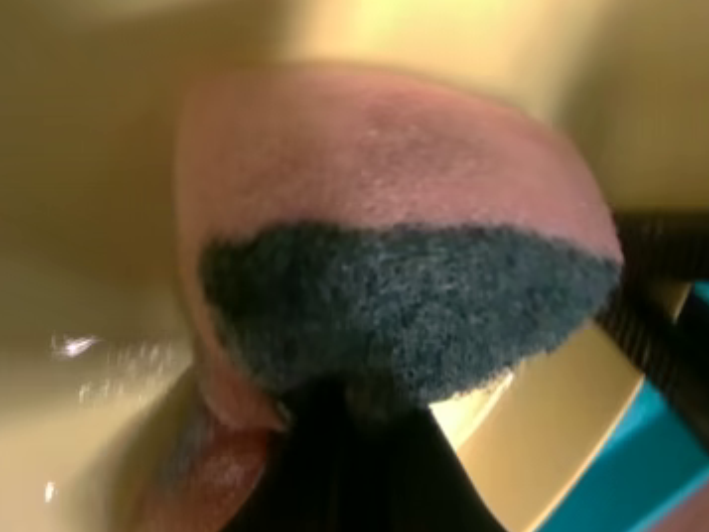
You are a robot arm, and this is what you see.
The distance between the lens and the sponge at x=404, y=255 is 0.072 metres.
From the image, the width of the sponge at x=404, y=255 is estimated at 0.057 metres.
